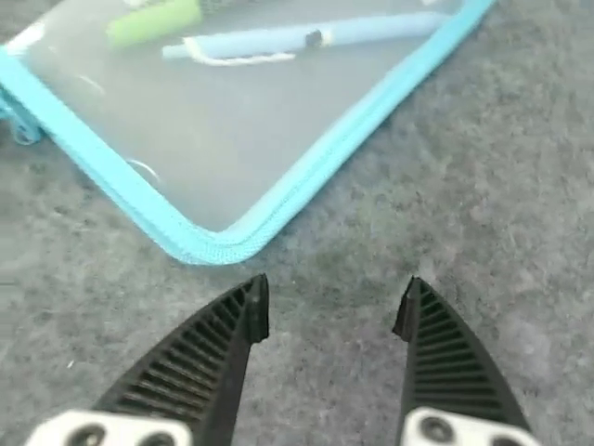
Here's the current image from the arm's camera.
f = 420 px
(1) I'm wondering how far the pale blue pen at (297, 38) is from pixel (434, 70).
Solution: 7.2cm.
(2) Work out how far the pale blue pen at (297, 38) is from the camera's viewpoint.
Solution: 20.5cm.
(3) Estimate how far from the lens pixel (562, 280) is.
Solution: 21.0cm.
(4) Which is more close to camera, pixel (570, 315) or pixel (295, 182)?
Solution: Pixel (295, 182).
